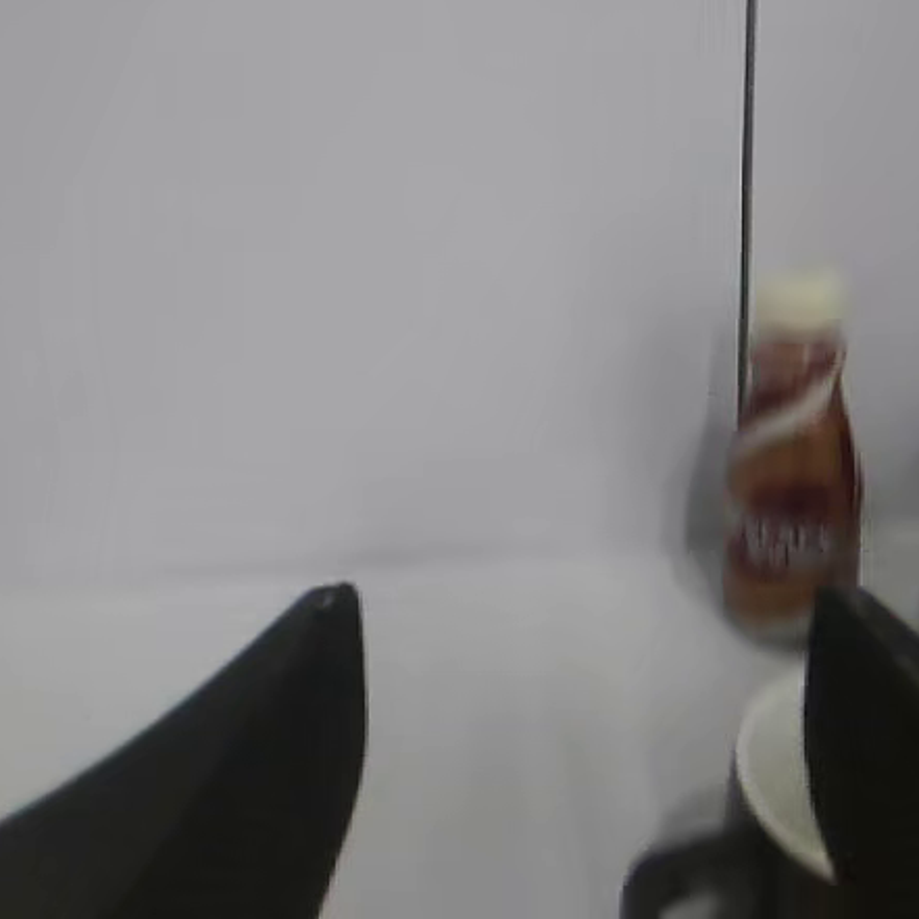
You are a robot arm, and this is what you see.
**Moving the brown drink bottle at <790, 465> and the black cup only sideways so that one eclipses the other as seen from the camera, which does the eclipsing, the black cup or the brown drink bottle at <790, 465>?**
The black cup.

**Does `assert z(the brown drink bottle at <790, 465>) >= z(the black cup)` pass, with z the distance along the camera's optical axis?**
Yes.

**In the camera image, which side of the black cup, left or right, is the one farther from the gripper?**
Right.

**Would nudging the camera leftward bring the black cup closer to the middle of the view?**
No.

**Calling sorted(objects, key=lambda o: o.y) on pixel coordinates with y pointing down, which is last, the brown drink bottle at <790, 465> or the black cup?**
The black cup.

